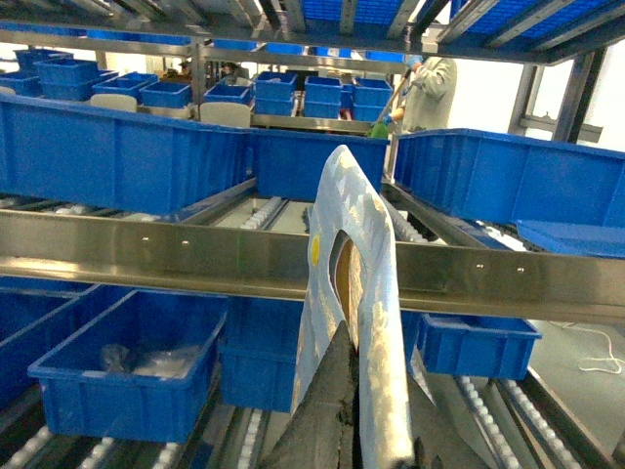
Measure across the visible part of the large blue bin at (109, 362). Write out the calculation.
Real span ≈ 37.4 cm
Edge pixels: (42, 357), (212, 370)
Apparent span = √((212 - 42)² + (370 - 357)²) = 170 px
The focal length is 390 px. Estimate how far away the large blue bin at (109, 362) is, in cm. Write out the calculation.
Distance = focal length × real span / apparent span = 390 × 37.4 / 170 = 85.8 cm
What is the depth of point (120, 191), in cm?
66.9
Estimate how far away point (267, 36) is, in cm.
115.5
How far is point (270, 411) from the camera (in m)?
1.00
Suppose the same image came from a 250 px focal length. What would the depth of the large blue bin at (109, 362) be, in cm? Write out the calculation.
Distance = focal length × real span / apparent span = 250 × 37.4 / 170 = 55.0 cm
